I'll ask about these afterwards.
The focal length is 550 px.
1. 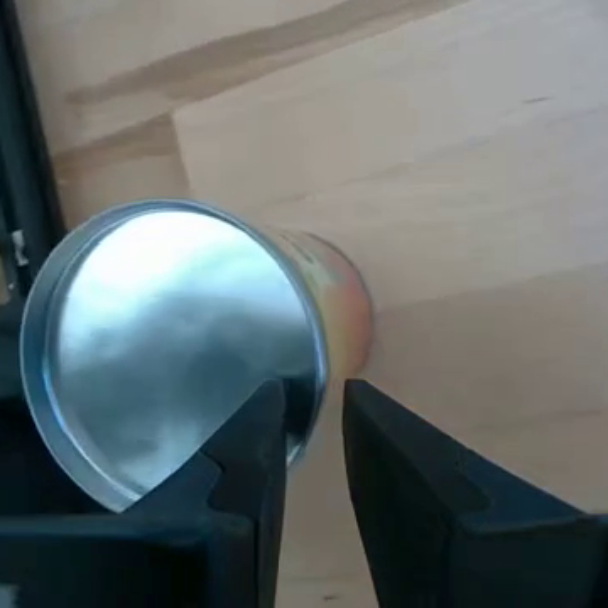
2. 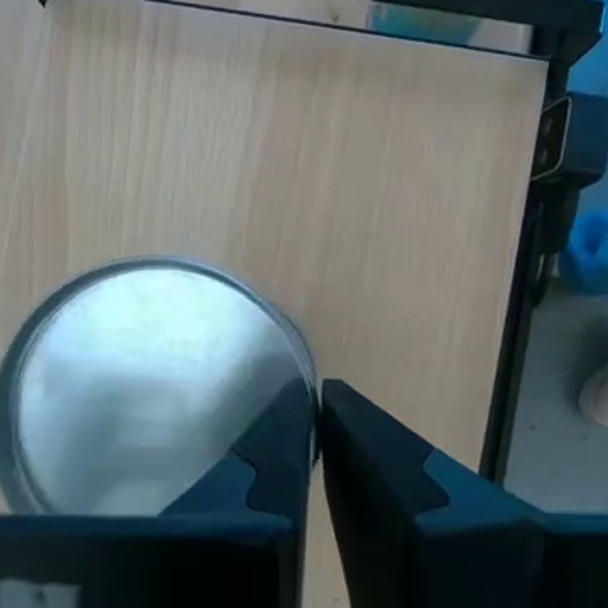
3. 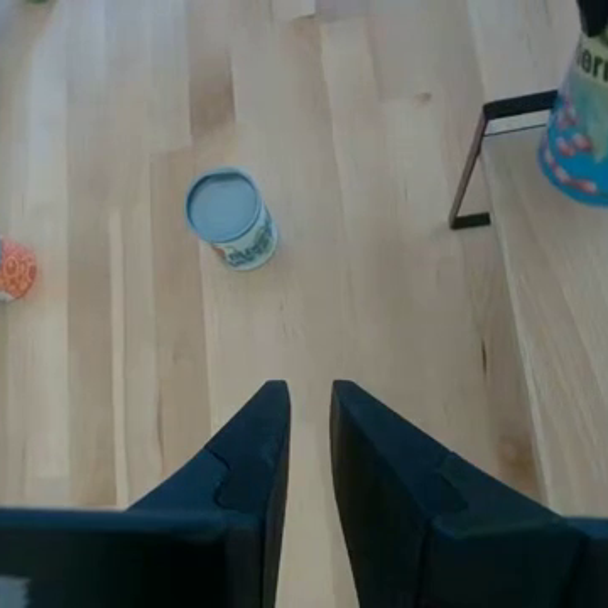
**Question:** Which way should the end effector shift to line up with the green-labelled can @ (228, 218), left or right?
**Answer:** Left!

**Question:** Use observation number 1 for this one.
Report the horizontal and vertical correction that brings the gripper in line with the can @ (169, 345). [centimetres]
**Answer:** Translate 3.0 centimeters to the left and 0.5 centimeters up.

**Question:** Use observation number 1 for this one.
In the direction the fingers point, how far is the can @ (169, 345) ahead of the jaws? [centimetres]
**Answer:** 1.8 centimeters in the pointing direction.

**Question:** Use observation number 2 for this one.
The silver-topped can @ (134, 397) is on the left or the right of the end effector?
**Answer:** Left!

